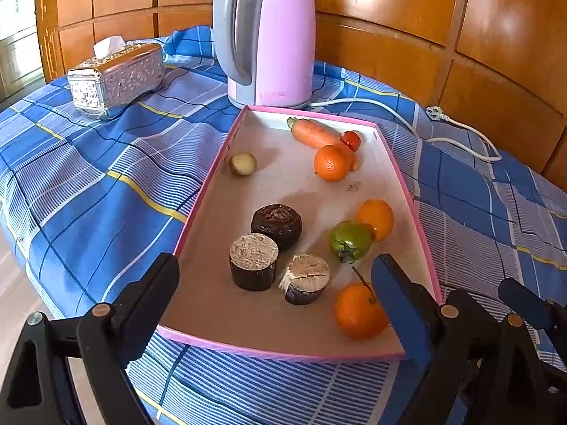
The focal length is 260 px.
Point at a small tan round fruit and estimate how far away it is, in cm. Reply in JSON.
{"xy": [242, 164], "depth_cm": 26.2}
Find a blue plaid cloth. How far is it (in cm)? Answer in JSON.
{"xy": [88, 199], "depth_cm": 23.0}
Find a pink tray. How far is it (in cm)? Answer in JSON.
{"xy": [209, 312], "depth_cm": 16.1}
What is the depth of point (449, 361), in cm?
4.4
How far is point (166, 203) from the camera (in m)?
0.23
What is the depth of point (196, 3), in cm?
55.1
